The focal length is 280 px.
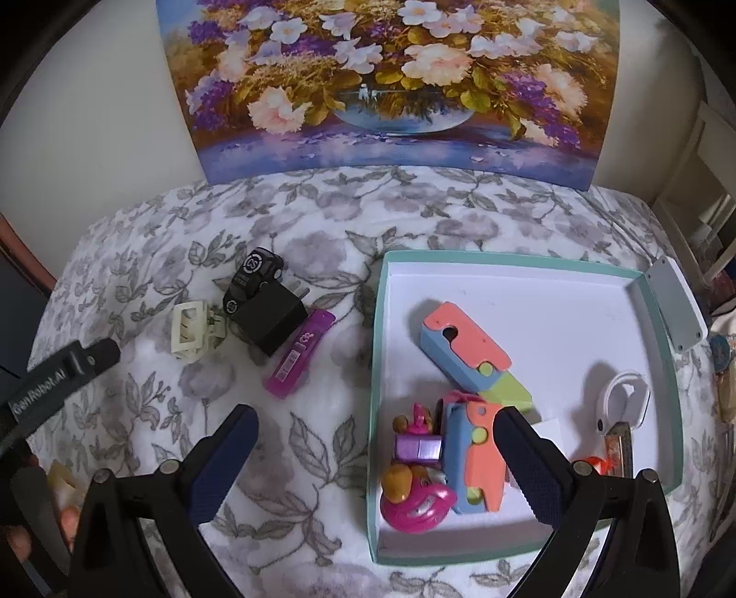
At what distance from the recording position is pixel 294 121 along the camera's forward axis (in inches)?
11.34

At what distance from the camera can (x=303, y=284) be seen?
0.26 meters

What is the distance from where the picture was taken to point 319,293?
253 millimetres

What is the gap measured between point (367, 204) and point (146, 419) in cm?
33.4

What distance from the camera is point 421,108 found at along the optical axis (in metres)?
0.26

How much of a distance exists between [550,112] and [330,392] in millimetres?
408

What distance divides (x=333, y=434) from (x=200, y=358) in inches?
5.84

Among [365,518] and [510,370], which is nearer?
[365,518]

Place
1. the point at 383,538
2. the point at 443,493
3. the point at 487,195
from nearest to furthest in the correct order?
the point at 443,493 < the point at 383,538 < the point at 487,195

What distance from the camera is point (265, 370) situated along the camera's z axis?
22.3 centimetres

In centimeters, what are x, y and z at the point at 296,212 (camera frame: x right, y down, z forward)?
(-9.0, -13.0, 30.5)

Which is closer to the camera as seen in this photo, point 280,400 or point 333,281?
point 280,400

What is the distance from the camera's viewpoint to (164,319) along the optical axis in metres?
0.25

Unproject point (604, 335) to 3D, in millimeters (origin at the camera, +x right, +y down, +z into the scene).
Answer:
(225, 12, 207)

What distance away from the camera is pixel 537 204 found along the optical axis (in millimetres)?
290

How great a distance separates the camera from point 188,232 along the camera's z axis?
31.8 cm

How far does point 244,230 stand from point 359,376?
22.9cm

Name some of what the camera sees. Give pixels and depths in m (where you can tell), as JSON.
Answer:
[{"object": "flower painting", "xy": [387, 78]}, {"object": "black plug adapter", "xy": [272, 318], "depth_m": 0.214}, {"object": "white ring", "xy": [623, 396]}, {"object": "purple lead case", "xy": [300, 353], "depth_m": 0.216}, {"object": "teal-rimmed white box", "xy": [529, 265], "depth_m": 0.225}, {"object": "black toy car", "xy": [252, 278], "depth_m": 0.232}]
